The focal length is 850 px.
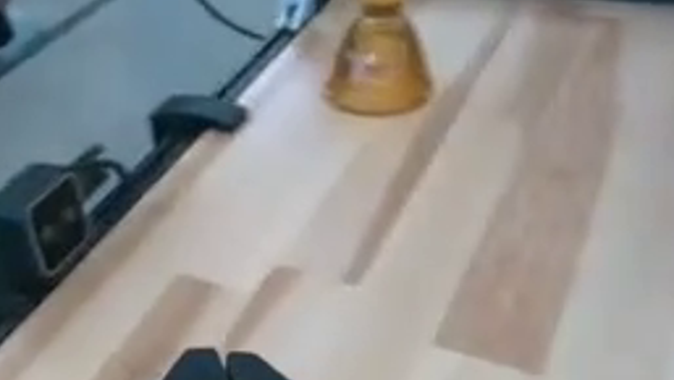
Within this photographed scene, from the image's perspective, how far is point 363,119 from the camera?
0.561 m

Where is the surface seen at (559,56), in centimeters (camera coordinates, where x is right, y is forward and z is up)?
(14.4, 62.6, 8.9)

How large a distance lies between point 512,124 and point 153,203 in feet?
0.733

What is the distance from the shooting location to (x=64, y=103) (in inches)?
92.18

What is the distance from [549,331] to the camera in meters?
0.405

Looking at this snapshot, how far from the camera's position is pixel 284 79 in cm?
60.7

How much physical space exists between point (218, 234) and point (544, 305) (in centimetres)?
16.4

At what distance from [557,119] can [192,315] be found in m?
0.268

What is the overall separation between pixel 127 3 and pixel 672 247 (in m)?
2.703

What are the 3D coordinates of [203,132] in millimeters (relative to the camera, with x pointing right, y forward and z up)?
(-87, 551, 37)

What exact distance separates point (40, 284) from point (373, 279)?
165mm

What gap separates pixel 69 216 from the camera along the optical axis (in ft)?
1.374

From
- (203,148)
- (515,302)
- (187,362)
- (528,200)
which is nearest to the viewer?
(187,362)

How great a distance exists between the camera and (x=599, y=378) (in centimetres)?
38.2

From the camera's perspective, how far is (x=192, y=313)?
1.338 feet

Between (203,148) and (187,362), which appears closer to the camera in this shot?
(187,362)

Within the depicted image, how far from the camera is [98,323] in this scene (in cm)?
40.0

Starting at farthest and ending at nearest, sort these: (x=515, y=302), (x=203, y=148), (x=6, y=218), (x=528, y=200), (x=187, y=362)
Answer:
(x=203, y=148) > (x=528, y=200) > (x=515, y=302) > (x=6, y=218) > (x=187, y=362)

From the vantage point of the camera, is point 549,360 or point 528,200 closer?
point 549,360

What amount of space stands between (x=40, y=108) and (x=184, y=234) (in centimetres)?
203.1

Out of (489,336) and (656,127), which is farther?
(656,127)

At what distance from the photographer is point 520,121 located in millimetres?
555

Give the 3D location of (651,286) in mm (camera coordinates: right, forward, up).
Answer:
(140, 432, -46)
